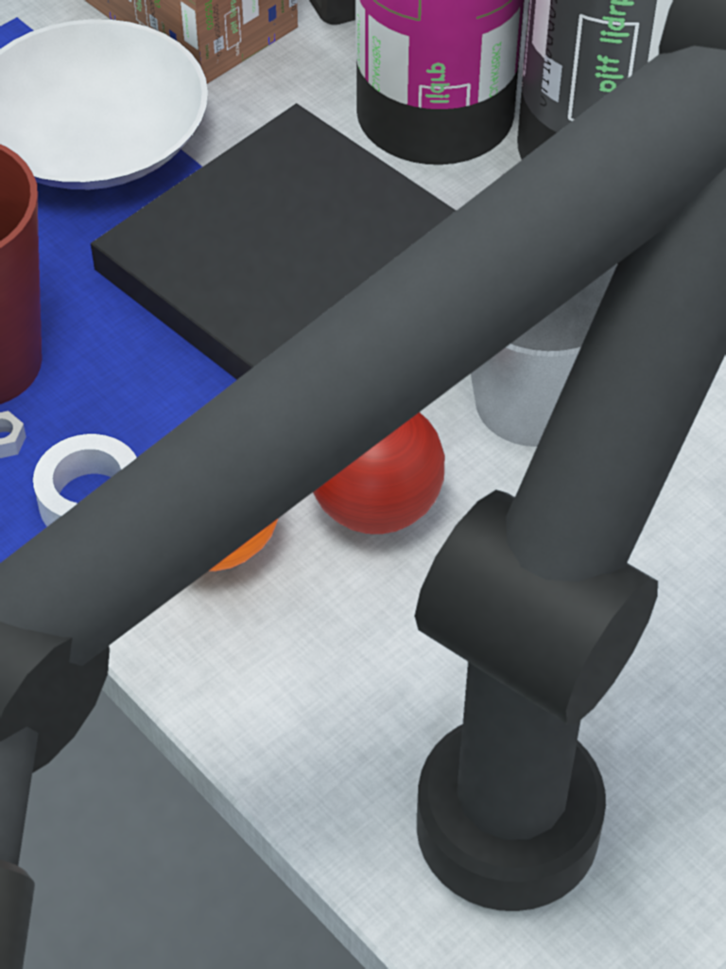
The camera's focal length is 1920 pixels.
Pixel 556,555 is less than 400 millimetres from camera, true? No.
At what distance from the camera does the bowl @ 97,101 appear? Use millimeters. Answer in a sentence. As far as I can tell, the bowl @ 97,101 is 1062 millimetres from the camera.
What's the z-distance of pixel 579,324 from the camera? Use millimeters. Answer in a sentence. As far as I can tell, pixel 579,324 is 926 millimetres from the camera.
How far off is pixel 326,114 from whoever took this picture? Use millimeters. Tell me briefly. From the lens, pixel 326,114 is about 1064 millimetres away.
